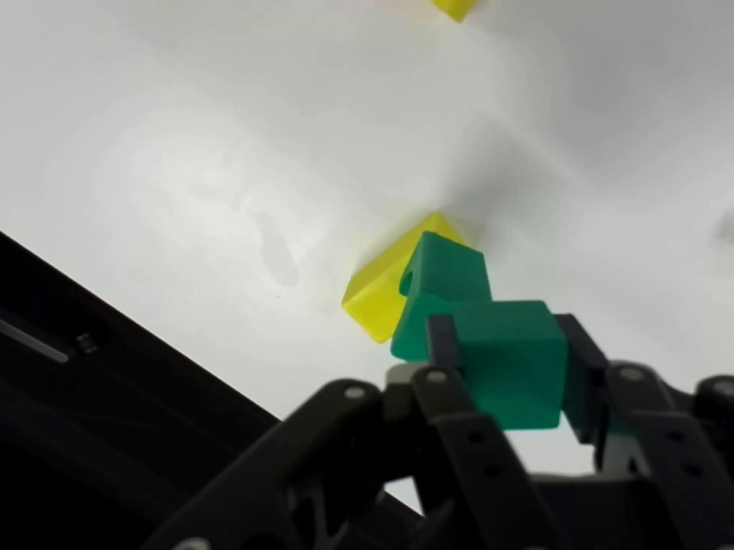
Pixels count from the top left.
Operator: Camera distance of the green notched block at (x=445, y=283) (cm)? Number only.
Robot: 20.4
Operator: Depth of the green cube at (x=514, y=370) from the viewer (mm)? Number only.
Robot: 149
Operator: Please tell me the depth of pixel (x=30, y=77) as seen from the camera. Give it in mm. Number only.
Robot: 267
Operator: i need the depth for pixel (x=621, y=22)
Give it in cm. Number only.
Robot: 22.6
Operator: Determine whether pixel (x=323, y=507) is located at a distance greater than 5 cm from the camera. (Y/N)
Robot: Y.
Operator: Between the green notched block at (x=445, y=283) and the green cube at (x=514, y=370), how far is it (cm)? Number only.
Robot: 6.1
